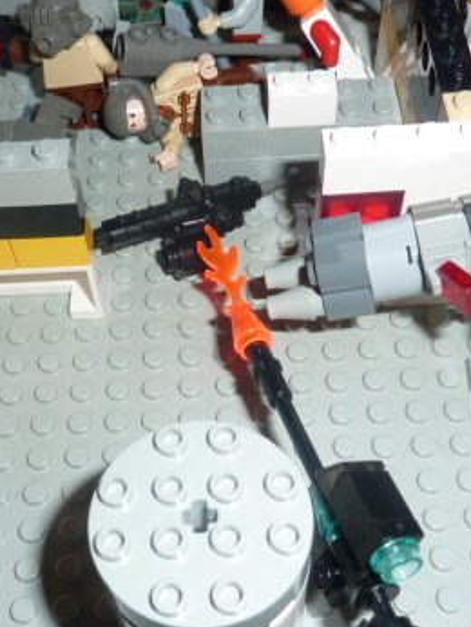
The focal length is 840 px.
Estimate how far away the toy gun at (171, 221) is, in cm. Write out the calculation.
Edge pixels: (107, 252), (245, 177)
True size ≈ 3.9 cm
Size in the image = sqrt((245 - 107)^2 + (252 - 177)^2) = 157 px
Distance = focal length * true size / size in the image = 840 * 3.9 / 157 = 20.9 cm
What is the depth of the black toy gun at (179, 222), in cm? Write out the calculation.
Edge pixels: (103, 253), (243, 176)
True size ≈ 3.9 cm
Size in the image = sqrt((243 - 103)^2 + (253 - 176)^2) = 160 px
Distance = focal length * true size / size in the image = 840 * 3.9 / 160 = 20.5 cm
